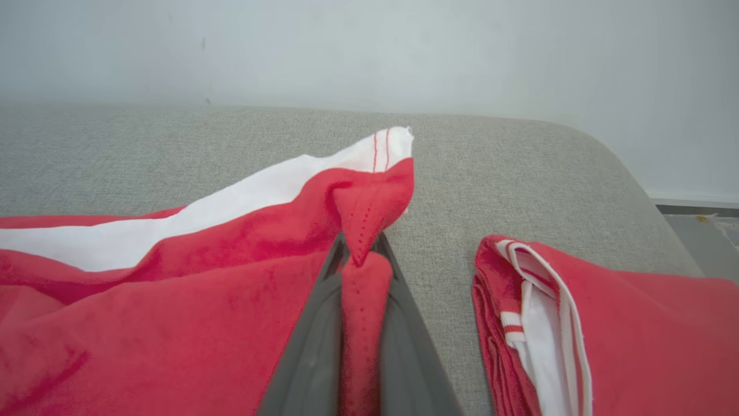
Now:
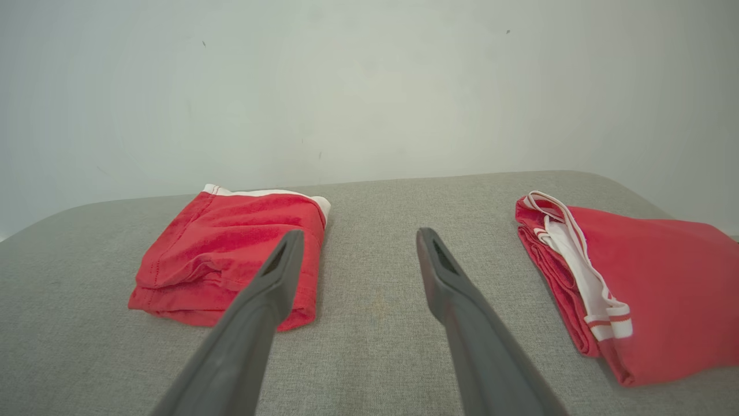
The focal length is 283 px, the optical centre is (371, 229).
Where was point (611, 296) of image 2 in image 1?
out of view
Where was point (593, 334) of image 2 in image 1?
out of view
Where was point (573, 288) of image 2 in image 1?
out of view
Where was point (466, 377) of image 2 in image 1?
on the gripper
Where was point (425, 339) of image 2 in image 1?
out of view
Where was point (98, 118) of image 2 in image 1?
out of view
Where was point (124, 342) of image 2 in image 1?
out of view
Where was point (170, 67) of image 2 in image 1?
out of view
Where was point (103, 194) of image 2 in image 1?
out of view
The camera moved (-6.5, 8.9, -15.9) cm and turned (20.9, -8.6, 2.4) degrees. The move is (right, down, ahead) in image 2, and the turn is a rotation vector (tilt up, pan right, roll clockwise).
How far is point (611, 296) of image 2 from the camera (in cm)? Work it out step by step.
In image 1: out of view, so can't triangulate
Depth ≈ 18.5 cm
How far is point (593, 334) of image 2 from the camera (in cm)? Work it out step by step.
In image 1: out of view, so can't triangulate
Depth ≈ 18.7 cm
